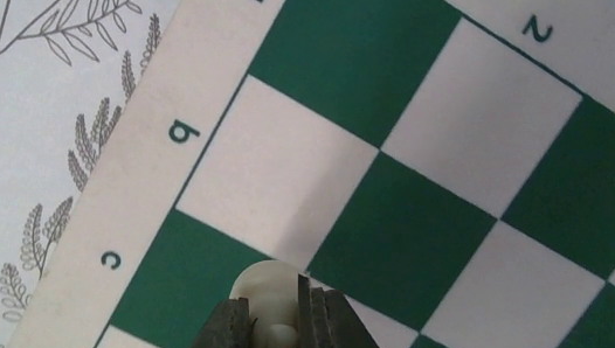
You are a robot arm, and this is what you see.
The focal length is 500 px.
What distance is point <534, 26> from the camera at (m)?
=> 0.119
Work out how far point <439, 161> is from the camera's viewpoint. Give it in m.
=> 0.126
Point <520, 171> — depth (m)?
=> 0.129
How far is point <129, 157> from where the picture was taken (m)?
=> 0.117
How distant is point <439, 161> from point <322, 327> (m)?
=> 0.062
Depth of point <469, 29> from the viewer (m)?
=> 0.118
Can you tell if point <322, 327> is closer to the camera than point <560, 266>? Return a boolean.
=> True
